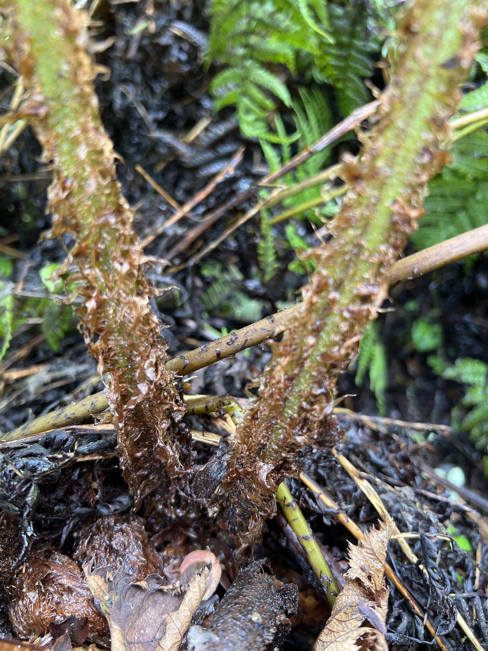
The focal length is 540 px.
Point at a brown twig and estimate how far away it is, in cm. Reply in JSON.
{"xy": [285, 170], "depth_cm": 30.0}
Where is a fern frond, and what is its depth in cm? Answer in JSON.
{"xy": [267, 249], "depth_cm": 31.3}
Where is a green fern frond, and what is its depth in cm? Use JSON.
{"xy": [373, 364], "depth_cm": 32.7}
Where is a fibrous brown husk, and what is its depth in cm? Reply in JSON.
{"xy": [51, 598], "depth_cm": 19.8}
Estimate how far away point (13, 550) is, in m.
0.203
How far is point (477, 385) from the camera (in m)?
0.335
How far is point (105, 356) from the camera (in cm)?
18.2
